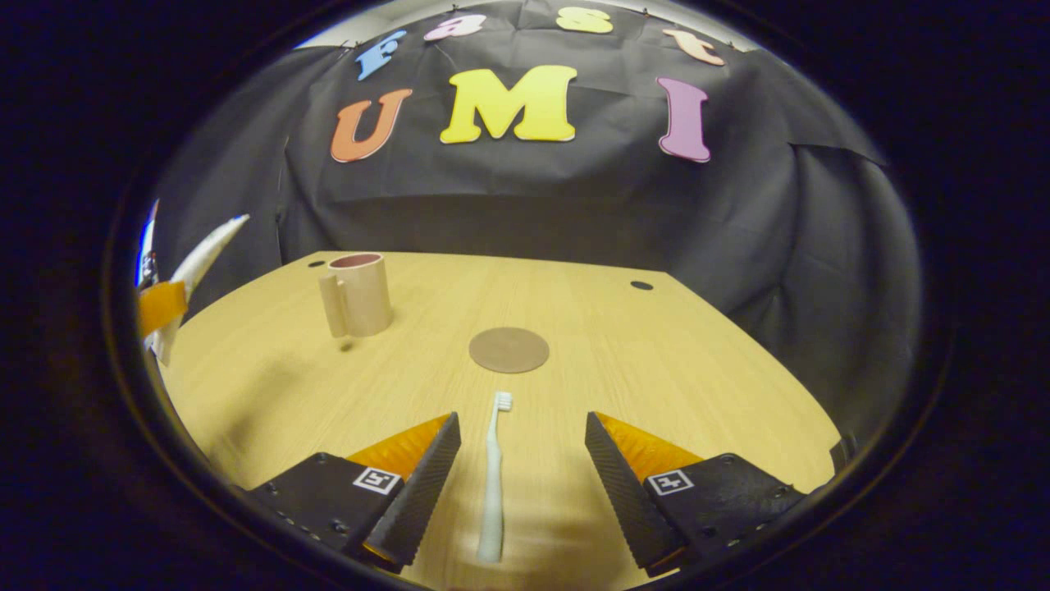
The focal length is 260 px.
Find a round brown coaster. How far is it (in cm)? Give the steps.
Location: (509, 350)
Opposite edges: (468, 350), (549, 350)
Apparent size = 549 - 468 = 81 px
Actual size ≈ 9.5 cm
Distance = focal length × actual size / apparent size = 260 × 9.5 / 81 = 30.5 cm
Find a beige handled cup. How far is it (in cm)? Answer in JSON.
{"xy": [358, 294], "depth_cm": 27.0}
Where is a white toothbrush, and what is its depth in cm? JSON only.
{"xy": [493, 476], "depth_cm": 14.1}
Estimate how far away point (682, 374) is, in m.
0.27
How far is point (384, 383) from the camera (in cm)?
22.2
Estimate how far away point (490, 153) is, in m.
0.56
